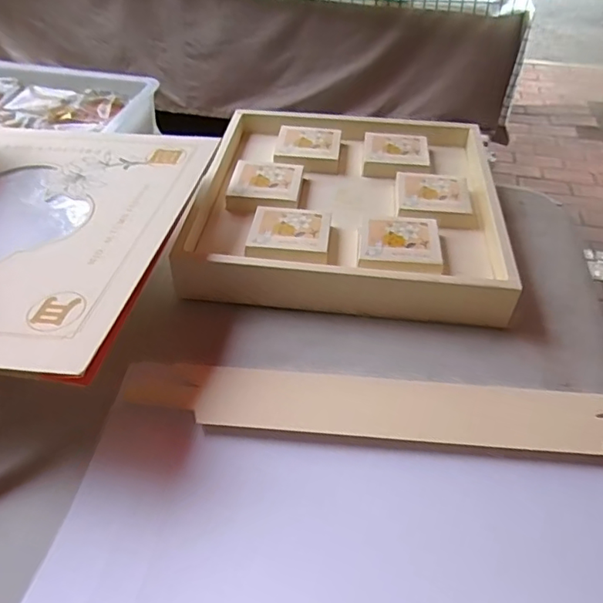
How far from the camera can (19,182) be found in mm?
596

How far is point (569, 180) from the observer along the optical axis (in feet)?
7.849

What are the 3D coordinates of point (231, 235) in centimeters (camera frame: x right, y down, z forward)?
(-8.1, -7.6, 63.6)

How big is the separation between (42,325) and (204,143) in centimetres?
29.6

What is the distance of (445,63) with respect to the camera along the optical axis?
6.755ft

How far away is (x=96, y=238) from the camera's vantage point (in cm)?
49.5

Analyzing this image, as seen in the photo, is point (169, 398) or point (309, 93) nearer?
point (169, 398)

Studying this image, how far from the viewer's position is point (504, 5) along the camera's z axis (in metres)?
1.822

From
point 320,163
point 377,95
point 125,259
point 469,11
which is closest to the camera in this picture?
point 125,259

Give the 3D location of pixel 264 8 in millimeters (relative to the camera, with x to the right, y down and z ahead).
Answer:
(-143, -1144, 2137)

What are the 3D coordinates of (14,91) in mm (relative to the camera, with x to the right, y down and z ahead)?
(-425, -311, 812)

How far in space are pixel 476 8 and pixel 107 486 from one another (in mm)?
1999

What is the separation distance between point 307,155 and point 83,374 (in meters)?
0.464

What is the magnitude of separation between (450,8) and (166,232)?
1.817 meters

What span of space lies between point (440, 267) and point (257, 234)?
0.195m

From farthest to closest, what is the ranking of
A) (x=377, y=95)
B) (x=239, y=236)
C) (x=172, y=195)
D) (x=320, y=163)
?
1. (x=377, y=95)
2. (x=320, y=163)
3. (x=239, y=236)
4. (x=172, y=195)

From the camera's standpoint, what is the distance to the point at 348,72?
2.198 m

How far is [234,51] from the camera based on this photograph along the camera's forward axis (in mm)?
2296

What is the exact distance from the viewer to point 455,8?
1.904 m

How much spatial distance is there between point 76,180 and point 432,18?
178.1 centimetres

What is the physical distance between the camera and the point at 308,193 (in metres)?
0.698

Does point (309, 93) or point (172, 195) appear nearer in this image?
point (172, 195)
